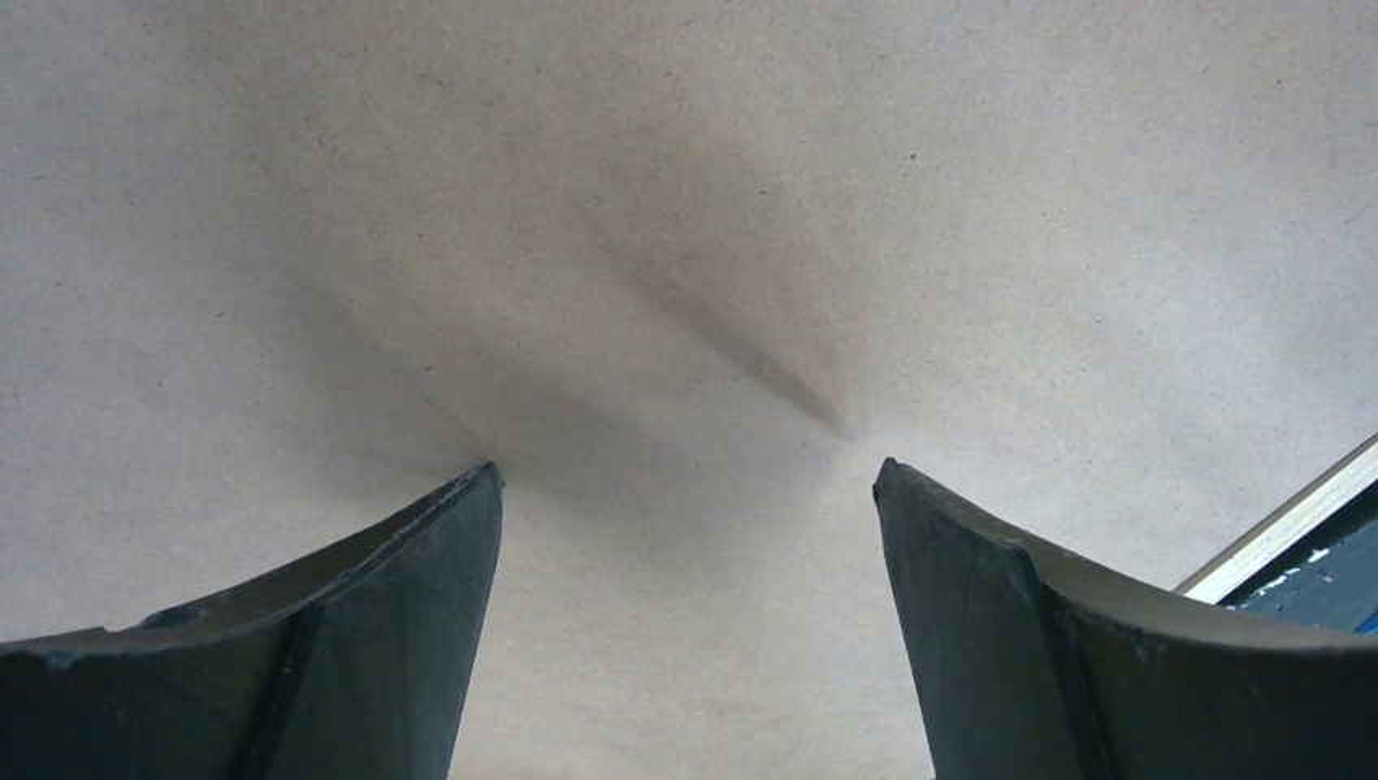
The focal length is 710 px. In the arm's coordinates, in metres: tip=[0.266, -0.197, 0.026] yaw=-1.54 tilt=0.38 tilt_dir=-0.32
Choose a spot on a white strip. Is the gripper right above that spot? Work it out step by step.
White strip: at (1323, 502)
Spot straight below the gripper: (681, 436)
Offset right in the image: about 0.200 m
Offset up in the image: about -0.045 m
Image right, in the arm's axes = (cos(yaw), sin(yaw)) = (cos(-1.54), sin(-1.54)) = (0.031, -1.000)
Image up, in the arm's axes = (-sin(yaw), cos(yaw)) = (1.000, 0.031)
Move = offset right * image right + offset up * image up = 0.200 * (0.031, -1.000) + (-0.045) * (1.000, 0.031) = (-0.039, -0.201) m
Goal = tip + move = (0.266, -0.197) + (-0.039, -0.201) = (0.227, -0.398) m
Distance to move = sqrt((-0.039)^2 + (-0.201)^2) = 0.205 m
Lined up (within 0.02 m)? 0.205 >= 0.02, so no
